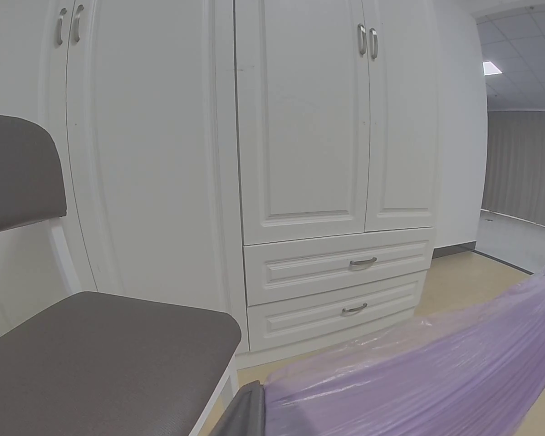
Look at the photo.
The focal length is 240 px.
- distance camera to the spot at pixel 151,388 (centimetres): 16.6
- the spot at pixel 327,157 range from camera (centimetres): 65.3
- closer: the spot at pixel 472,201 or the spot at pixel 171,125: spot at pixel 171,125
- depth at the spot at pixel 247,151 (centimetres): 57.7
